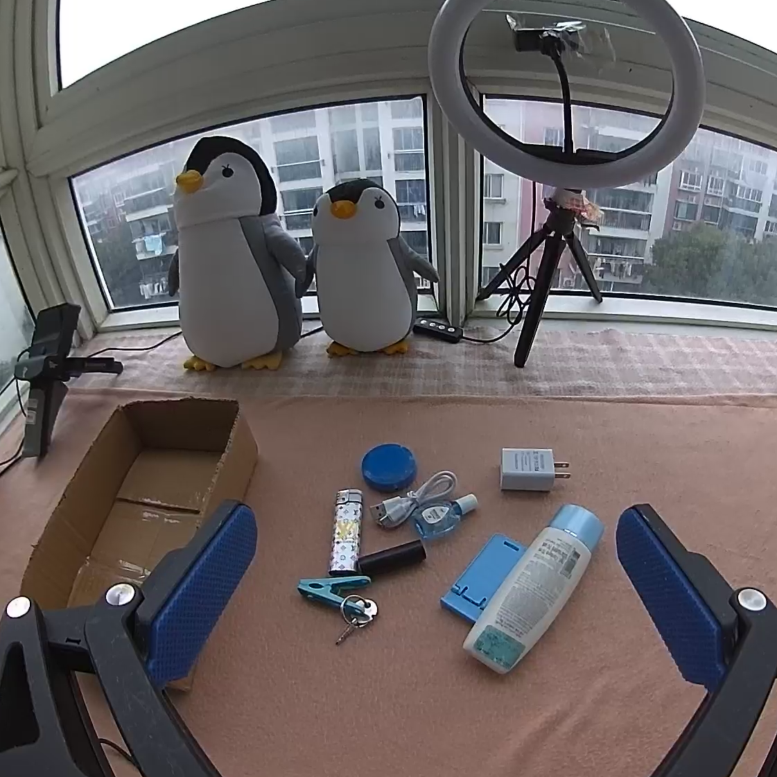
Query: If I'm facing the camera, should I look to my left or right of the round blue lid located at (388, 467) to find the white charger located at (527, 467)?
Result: Left.
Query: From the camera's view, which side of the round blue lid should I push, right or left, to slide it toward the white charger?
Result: Left.
